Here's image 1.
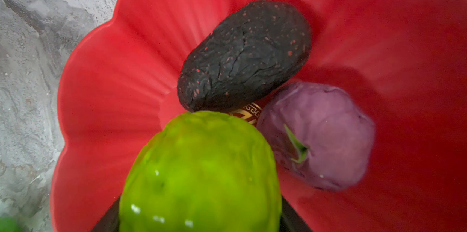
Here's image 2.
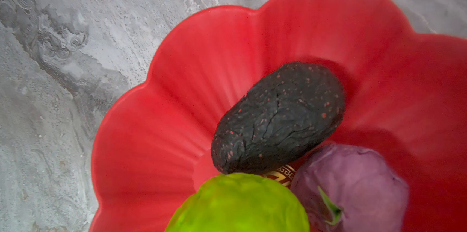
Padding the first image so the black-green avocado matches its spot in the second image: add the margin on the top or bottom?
top
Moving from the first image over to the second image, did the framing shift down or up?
up
